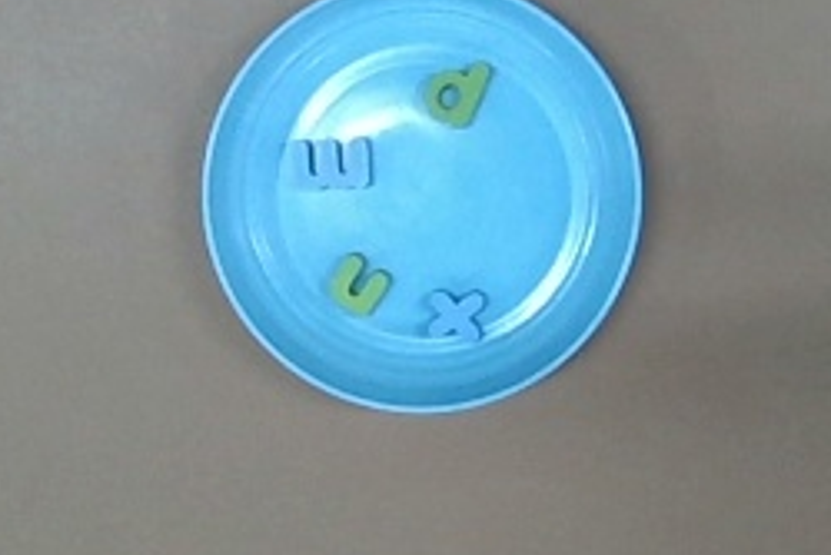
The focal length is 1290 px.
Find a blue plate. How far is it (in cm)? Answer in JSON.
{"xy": [550, 197], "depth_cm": 60.4}
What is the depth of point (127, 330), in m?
0.619
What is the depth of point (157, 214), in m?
0.615
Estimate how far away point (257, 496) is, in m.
0.622
